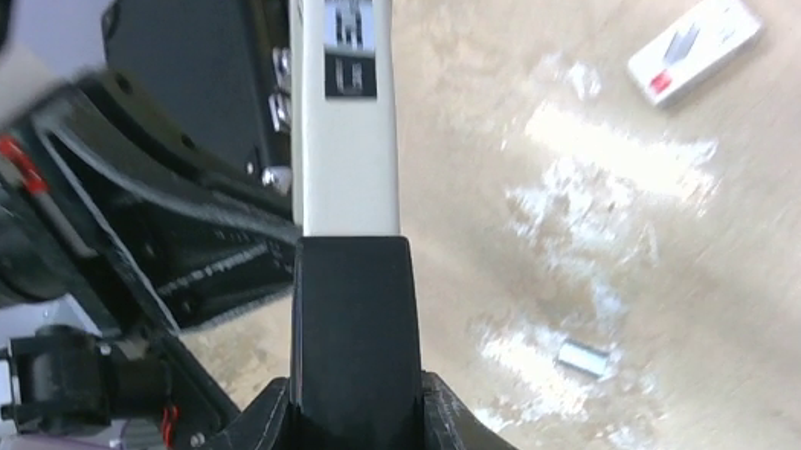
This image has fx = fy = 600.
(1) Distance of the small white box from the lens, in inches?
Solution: Roughly 11.4 in
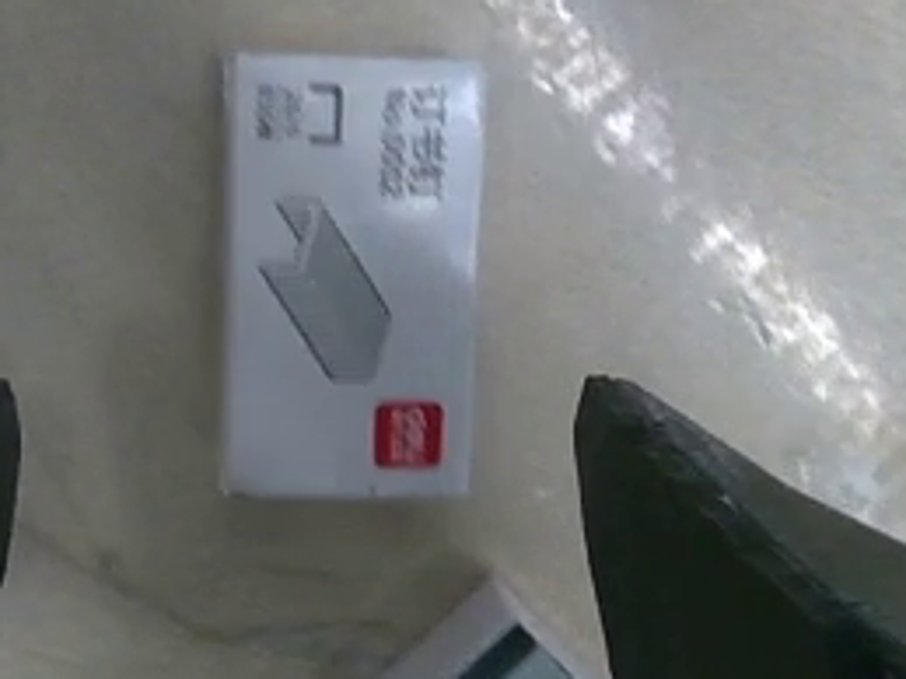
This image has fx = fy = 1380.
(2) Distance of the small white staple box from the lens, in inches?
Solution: Roughly 6.4 in
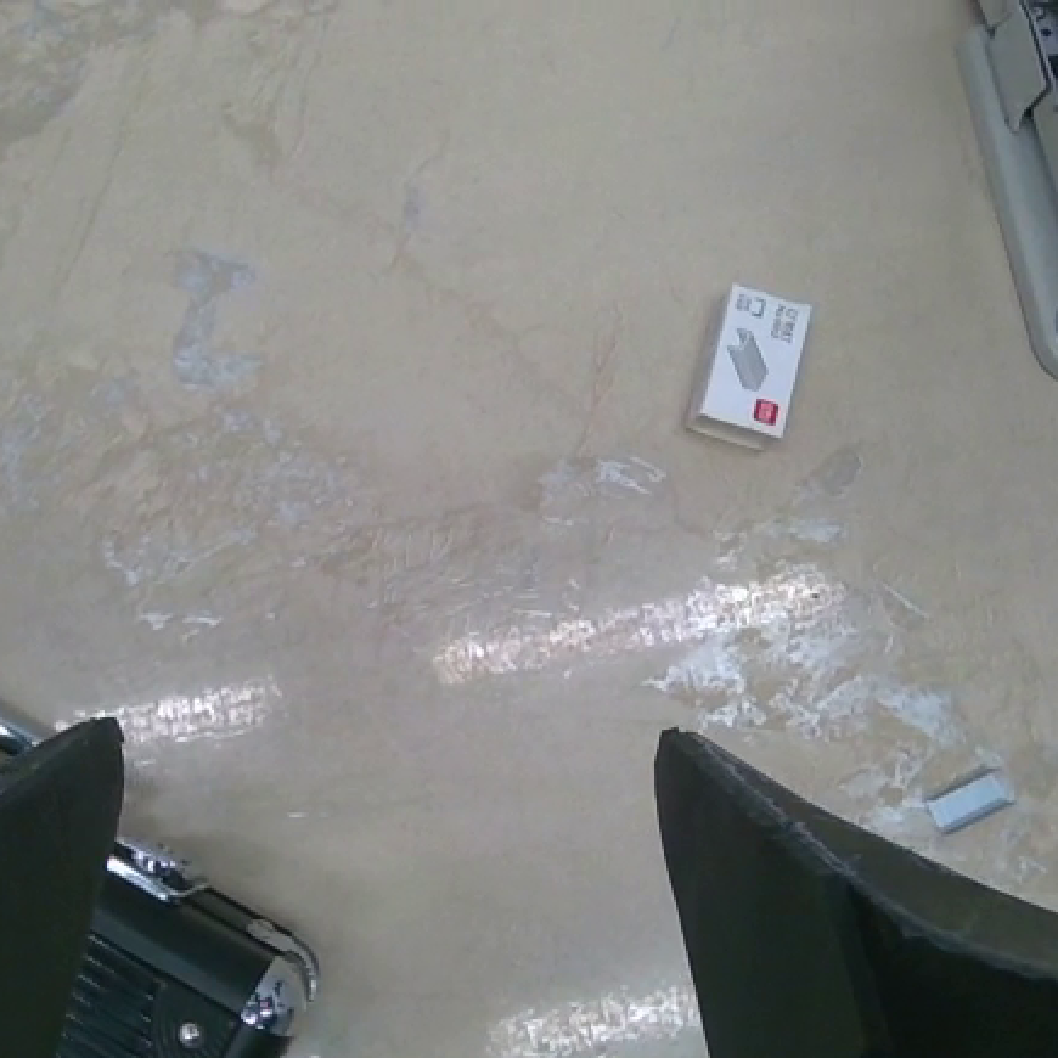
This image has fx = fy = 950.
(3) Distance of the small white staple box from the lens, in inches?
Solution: Roughly 13.1 in
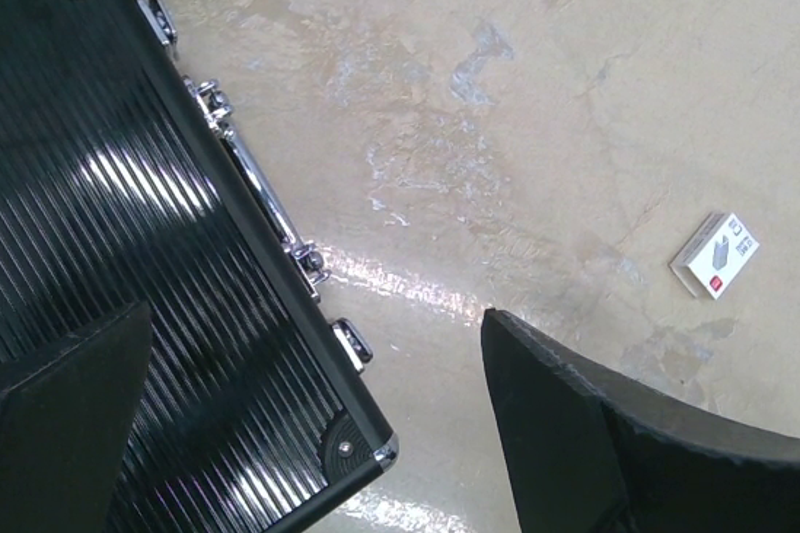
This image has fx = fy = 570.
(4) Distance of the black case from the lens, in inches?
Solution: Roughly 9.6 in
